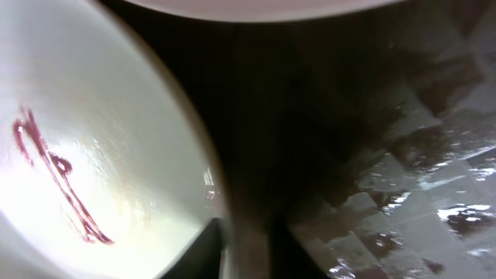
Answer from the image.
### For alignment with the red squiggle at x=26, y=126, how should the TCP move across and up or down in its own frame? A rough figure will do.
left 0.10 m, up 0.03 m

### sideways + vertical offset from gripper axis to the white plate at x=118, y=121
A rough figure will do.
left 0.05 m, up 0.04 m

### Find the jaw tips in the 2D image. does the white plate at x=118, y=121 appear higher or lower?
higher

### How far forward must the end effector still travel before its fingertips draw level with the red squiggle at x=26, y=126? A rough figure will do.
0.03 m

